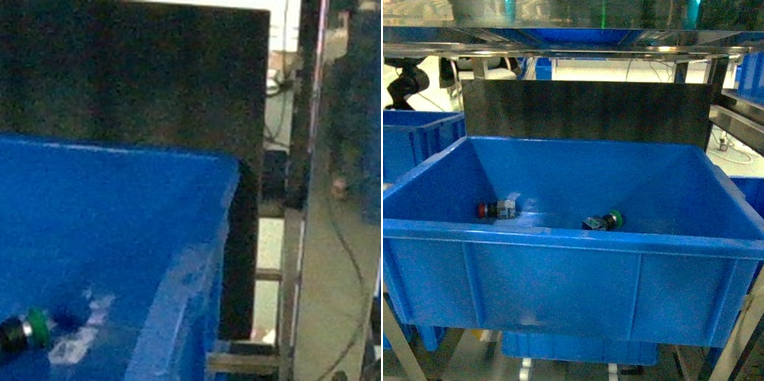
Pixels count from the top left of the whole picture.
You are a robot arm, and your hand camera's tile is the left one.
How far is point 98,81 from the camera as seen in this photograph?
0.575m

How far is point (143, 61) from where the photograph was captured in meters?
0.563

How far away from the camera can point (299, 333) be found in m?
0.356

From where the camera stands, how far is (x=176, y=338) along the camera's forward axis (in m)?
0.331

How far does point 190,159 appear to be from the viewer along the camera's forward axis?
56.2cm

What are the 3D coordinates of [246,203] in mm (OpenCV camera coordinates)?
(46, 10, 586)

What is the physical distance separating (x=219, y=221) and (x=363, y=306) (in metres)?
0.140

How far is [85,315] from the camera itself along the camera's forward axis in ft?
2.059

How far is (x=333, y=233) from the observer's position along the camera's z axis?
322 mm

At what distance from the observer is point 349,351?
354mm

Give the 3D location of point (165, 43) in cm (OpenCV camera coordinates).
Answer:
(-1.7, -11.1, 55.6)

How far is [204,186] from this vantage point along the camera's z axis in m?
0.566

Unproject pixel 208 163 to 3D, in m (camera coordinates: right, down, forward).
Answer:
(0.015, -0.021, 0.559)
